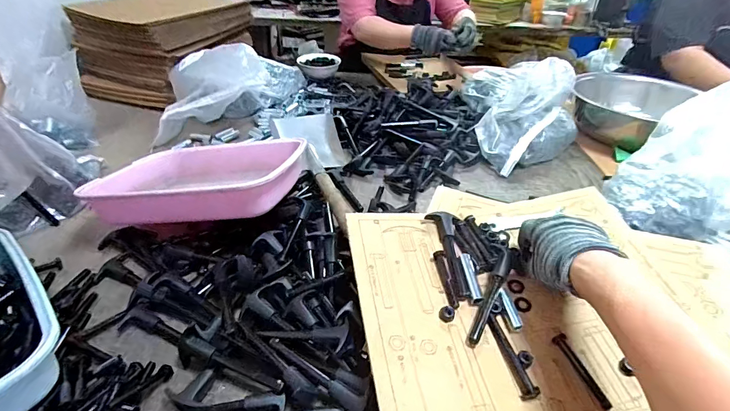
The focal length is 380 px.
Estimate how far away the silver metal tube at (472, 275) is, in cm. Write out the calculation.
Opposite edges: (464, 253), (477, 304)
True size ≈ 6.5 cm
Size in pixels = √((477 - 464)² + (304 - 253)²) = 53 px
Distance = focal length × true size / size in pixels = 380 × 6.5 / 53 = 46.6 cm
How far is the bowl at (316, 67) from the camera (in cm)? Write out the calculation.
Opposite edges: (296, 62), (341, 62)
True size ≈ 15.0 cm
Size in pixels = 341 - 296 = 45 px
Distance = focal length × true size / size in pixels = 380 × 15.0 / 45 = 126.7 cm
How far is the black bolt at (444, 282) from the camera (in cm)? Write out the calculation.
Opposite edges: (437, 251), (456, 308)
True size ≈ 7.4 cm
Size in pixels = √((456 - 437)² + (308 - 251)²) = 60 px
Distance = focal length × true size / size in pixels = 380 × 7.4 / 60 = 46.9 cm
